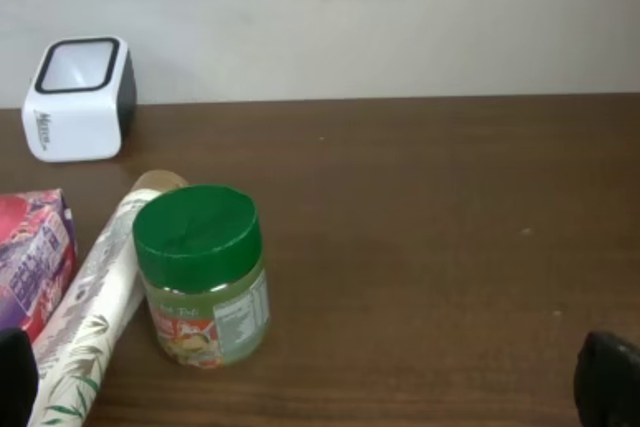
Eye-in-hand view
how far is the white tube in front of gripper along the direction its pointing
No need to be exact. Use a full sentence.

Projected onto the approach axis, the distance from the fingertips to the white tube comes to 135 millimeters.

What lateral offset do the fingertips have to make up to be aligned with the white tube? No need to be exact. Use a full sentence.

Taken left-right from the claw, the white tube is located 114 millimeters left.

